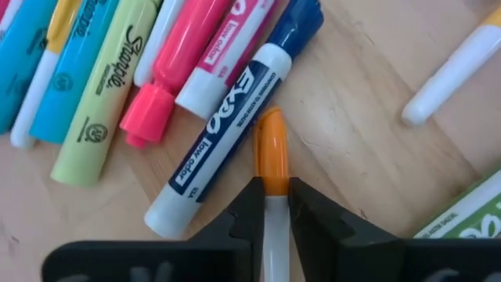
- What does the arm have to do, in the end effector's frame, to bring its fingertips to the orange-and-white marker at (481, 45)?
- 0.086 meters right, 0.056 meters up, 0.018 meters forward
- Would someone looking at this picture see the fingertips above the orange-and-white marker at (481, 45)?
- no
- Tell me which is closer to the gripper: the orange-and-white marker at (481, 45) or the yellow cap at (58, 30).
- the orange-and-white marker
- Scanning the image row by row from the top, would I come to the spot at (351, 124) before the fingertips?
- yes
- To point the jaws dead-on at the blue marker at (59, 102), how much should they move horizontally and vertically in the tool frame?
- 0.098 meters left, 0.032 meters up
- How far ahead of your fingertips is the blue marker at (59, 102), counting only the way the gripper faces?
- 0.017 meters
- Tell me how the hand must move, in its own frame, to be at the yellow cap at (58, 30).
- 0.104 meters left, 0.063 meters up, 0.037 meters forward
